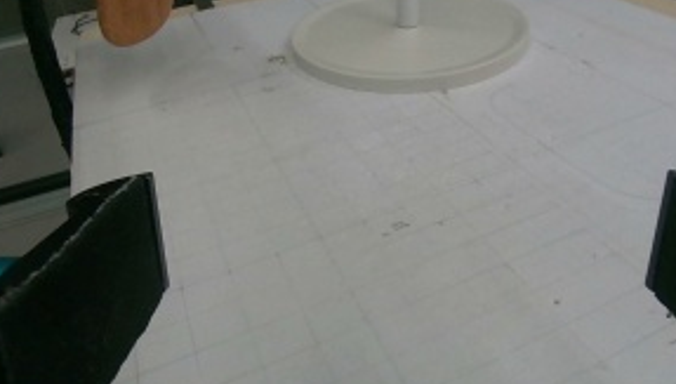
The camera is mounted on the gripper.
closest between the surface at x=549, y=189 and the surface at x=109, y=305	the surface at x=109, y=305
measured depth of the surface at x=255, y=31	50.3 centimetres
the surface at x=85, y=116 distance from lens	39.6 centimetres
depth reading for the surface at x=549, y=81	36.9 centimetres
